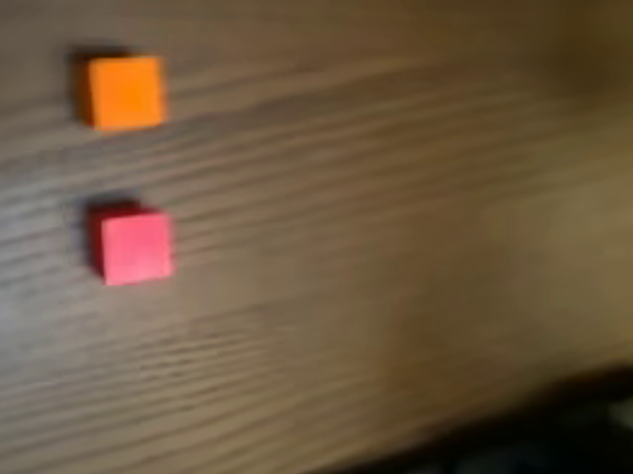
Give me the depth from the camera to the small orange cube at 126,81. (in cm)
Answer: roughly 30.9 cm
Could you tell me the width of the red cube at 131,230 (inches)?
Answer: roughly 1.2 in
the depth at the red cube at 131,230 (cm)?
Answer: roughly 31.6 cm
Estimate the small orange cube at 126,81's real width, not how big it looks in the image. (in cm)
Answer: roughly 3.0 cm
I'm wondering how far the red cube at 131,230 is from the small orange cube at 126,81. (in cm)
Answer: roughly 6.0 cm
